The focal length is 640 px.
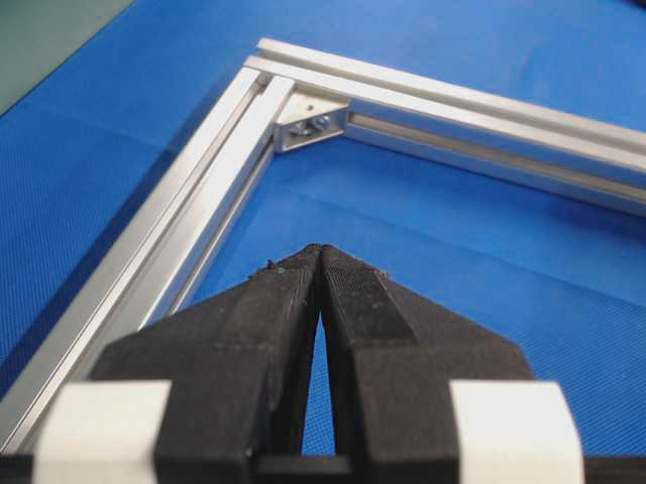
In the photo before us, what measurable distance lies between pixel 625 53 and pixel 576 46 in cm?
3.1

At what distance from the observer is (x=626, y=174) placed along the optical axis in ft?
0.988

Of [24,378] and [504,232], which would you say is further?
[504,232]

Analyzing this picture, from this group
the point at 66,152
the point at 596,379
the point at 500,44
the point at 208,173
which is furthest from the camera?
the point at 500,44

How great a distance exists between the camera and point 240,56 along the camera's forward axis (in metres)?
0.381

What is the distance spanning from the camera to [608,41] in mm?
420

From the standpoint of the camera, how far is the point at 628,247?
0.980ft

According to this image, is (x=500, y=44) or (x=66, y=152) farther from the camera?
(x=500, y=44)

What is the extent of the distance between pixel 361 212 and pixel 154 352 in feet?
0.758

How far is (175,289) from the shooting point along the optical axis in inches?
9.49

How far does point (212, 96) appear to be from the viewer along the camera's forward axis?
354 mm

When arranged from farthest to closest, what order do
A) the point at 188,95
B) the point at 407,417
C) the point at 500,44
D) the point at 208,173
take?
the point at 500,44
the point at 188,95
the point at 208,173
the point at 407,417

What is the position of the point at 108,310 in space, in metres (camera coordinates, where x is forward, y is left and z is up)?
(0.225, 0.071, -0.025)

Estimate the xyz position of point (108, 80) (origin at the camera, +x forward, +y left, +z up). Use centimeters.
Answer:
(35.8, 11.3, 8.8)

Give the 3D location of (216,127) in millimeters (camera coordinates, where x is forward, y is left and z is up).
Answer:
(300, 44, 52)

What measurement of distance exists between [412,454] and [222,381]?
0.87 inches

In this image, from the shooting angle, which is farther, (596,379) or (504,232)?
(504,232)

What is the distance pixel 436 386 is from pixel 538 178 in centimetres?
26.6

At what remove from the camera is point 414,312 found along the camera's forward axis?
3.67 inches

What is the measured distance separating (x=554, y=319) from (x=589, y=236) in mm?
56

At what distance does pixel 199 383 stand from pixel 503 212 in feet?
0.858

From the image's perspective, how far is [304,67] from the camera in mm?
344

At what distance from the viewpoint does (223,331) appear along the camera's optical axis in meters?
0.085
